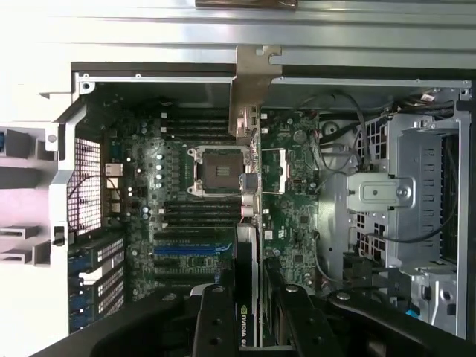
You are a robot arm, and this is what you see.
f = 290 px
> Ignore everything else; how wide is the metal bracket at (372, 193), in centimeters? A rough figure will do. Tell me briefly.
Something like 5 cm.
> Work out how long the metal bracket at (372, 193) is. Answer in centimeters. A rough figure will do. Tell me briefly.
It's about 8 cm long.
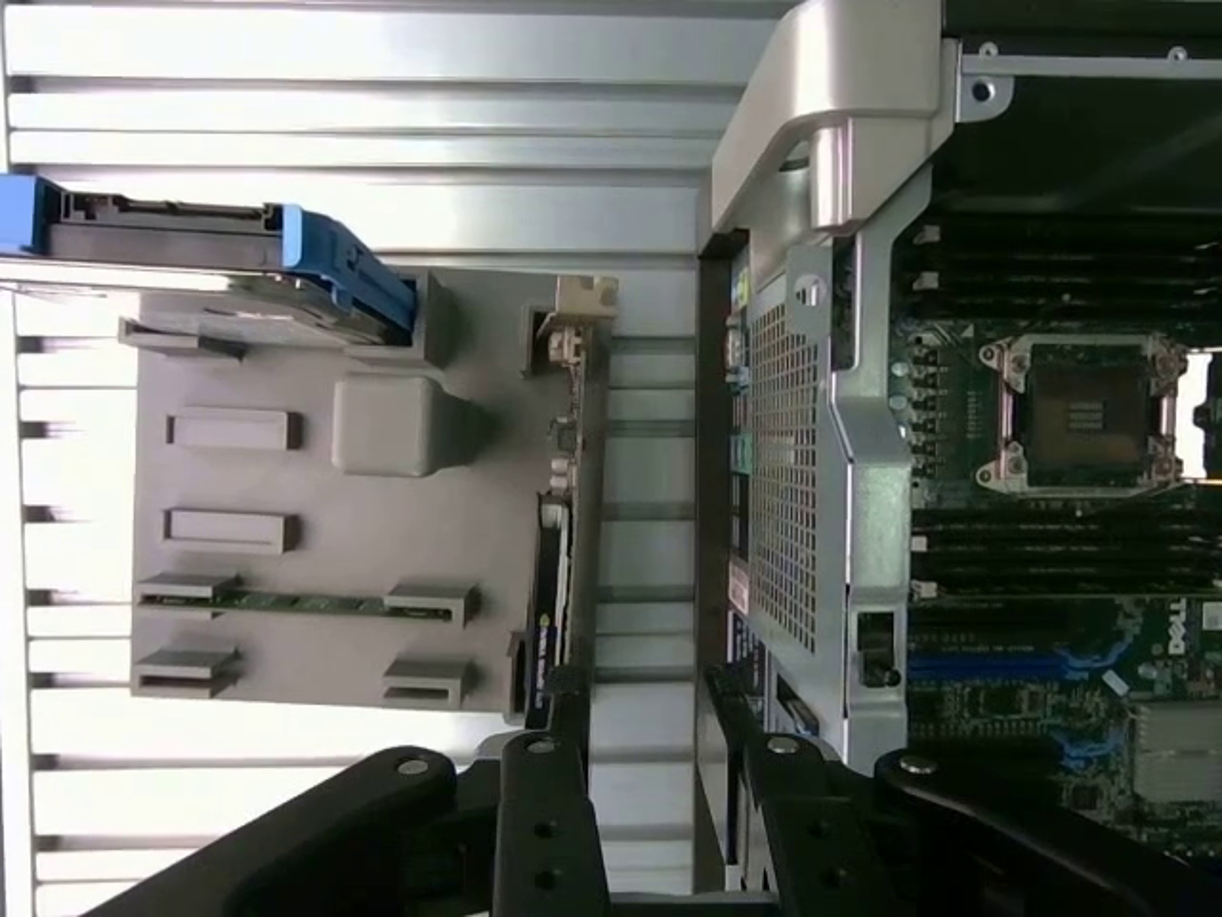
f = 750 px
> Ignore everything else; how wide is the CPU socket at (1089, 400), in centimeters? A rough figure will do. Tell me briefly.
Something like 8 cm.
